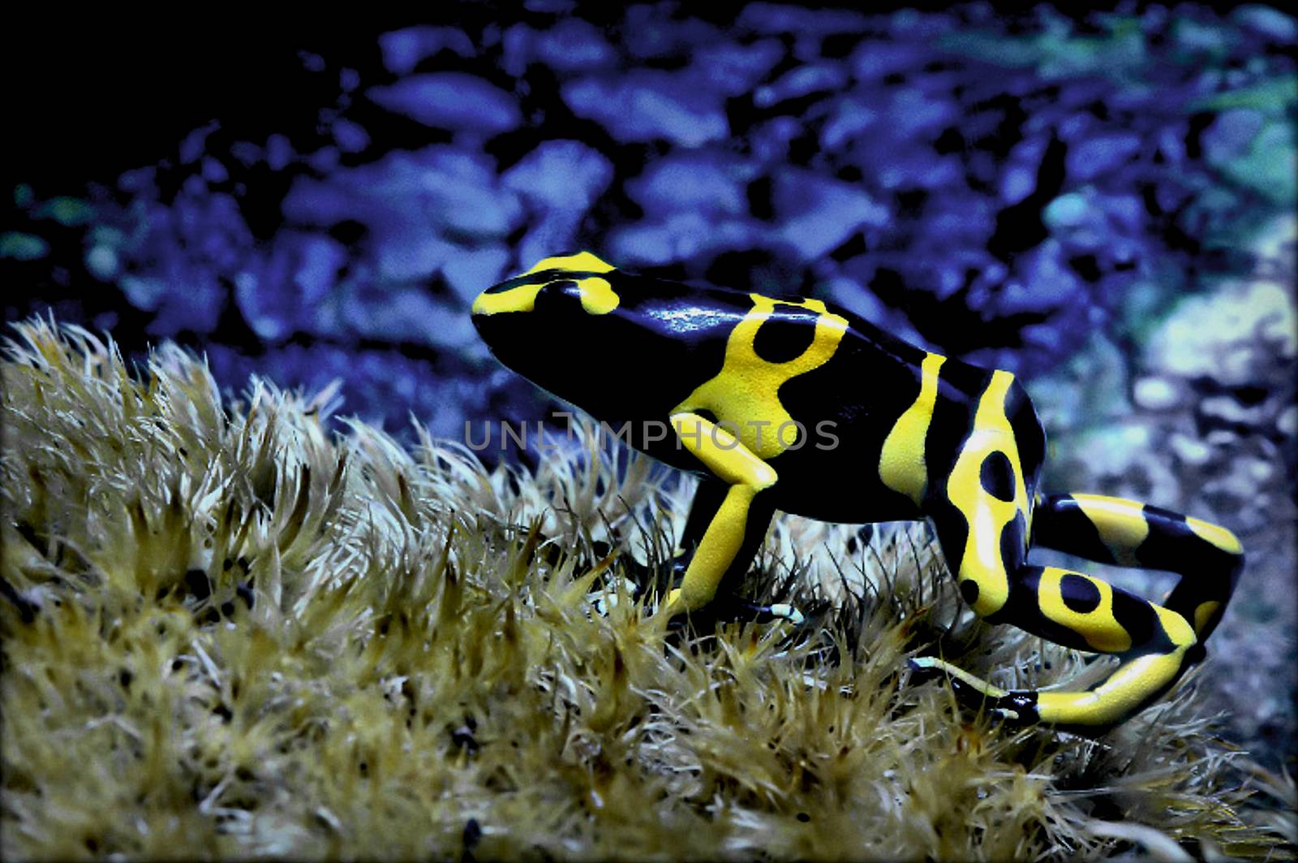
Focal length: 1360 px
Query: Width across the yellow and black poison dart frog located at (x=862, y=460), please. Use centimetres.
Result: About 1.4cm.
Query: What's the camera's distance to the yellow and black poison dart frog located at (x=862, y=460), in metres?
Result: About 0.067m.
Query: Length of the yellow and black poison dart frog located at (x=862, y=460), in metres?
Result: About 0.039m.
